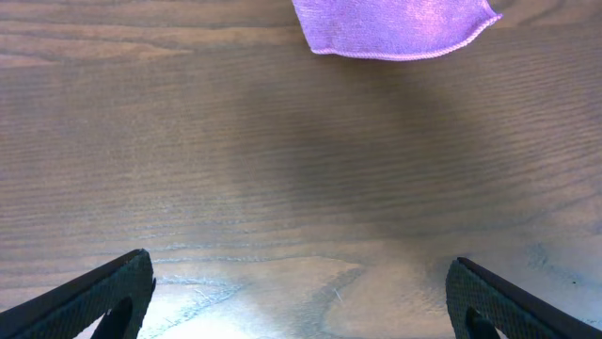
Compute the up-down displacement of the purple cloth @ (388, 29) from the gripper's pointing axis in the gripper frame. (Unit: m) Use signs: + is down. -0.071
Tell me if the purple cloth @ (388, 29) is further right than the fingers. Yes.
From this vantage point, how far off is the purple cloth @ (388, 29) in m? 0.235
